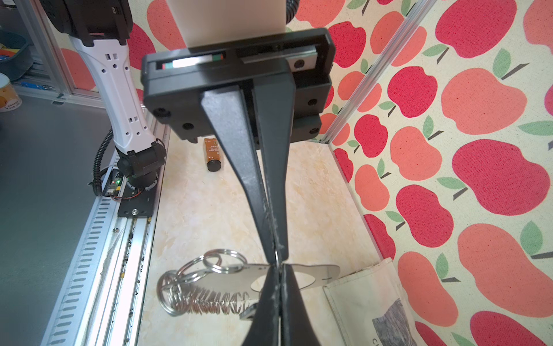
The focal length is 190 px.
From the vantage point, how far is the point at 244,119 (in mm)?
90

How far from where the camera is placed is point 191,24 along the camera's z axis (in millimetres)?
86

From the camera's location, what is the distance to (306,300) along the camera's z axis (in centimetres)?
51.3

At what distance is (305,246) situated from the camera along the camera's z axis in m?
0.606

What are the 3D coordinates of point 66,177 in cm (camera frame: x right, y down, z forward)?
(-51.6, 2.8, 46.8)

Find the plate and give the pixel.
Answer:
[314,269]

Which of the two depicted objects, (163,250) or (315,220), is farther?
(315,220)

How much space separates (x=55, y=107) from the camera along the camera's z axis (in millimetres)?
562

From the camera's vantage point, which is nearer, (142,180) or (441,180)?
(142,180)

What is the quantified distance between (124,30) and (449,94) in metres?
0.808

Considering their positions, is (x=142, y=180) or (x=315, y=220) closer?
(x=142, y=180)

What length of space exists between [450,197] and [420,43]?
0.488 m

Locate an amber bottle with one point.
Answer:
(213, 152)

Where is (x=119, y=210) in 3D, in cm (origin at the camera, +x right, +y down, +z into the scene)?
(-38.3, 10.2, 46.2)

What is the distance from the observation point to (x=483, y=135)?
509 millimetres

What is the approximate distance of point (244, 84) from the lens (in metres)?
0.091

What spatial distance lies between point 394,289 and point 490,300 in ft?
0.675

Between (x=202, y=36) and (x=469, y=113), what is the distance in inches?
28.45

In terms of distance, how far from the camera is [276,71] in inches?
3.56
